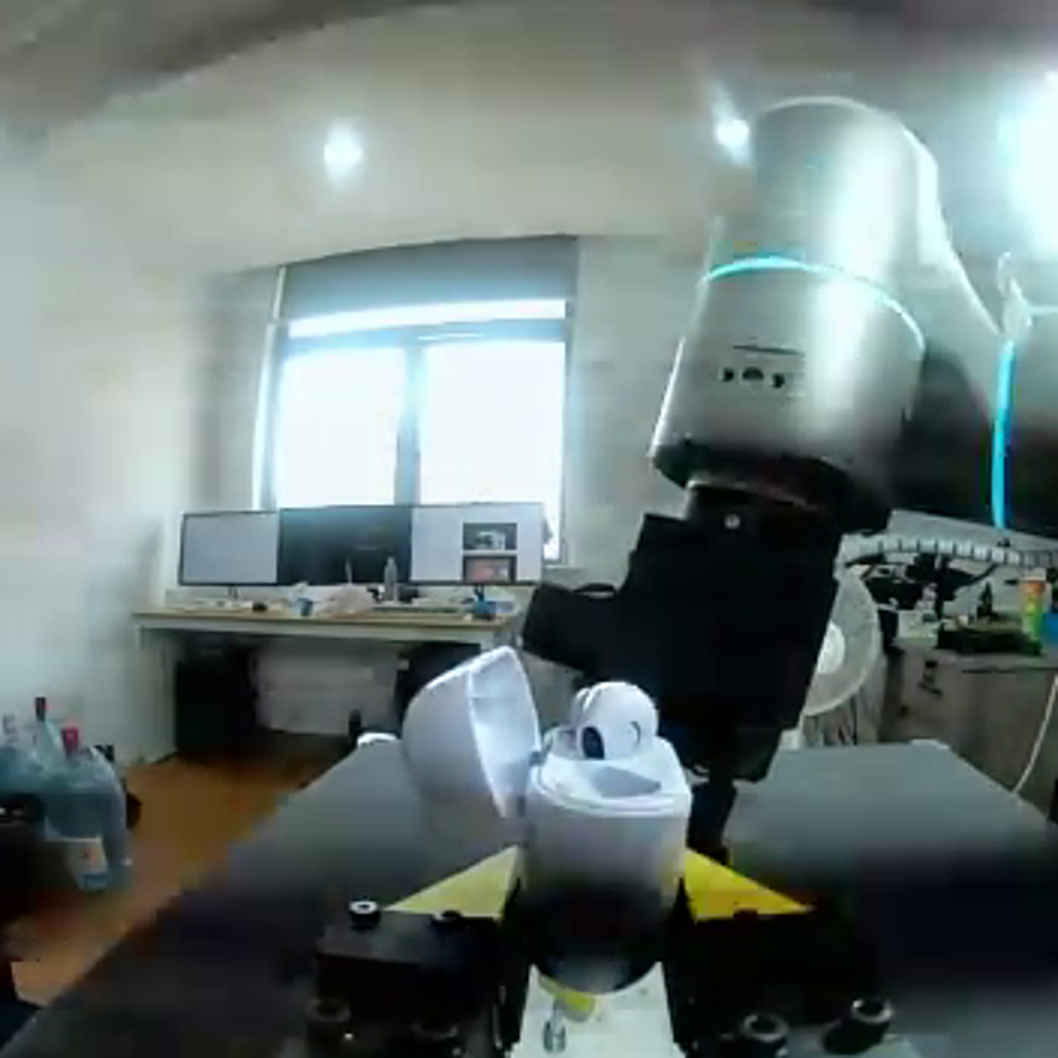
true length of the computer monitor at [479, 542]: 55.1 centimetres
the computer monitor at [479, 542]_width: 33.1 centimetres
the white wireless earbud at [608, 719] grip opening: 1.5 centimetres
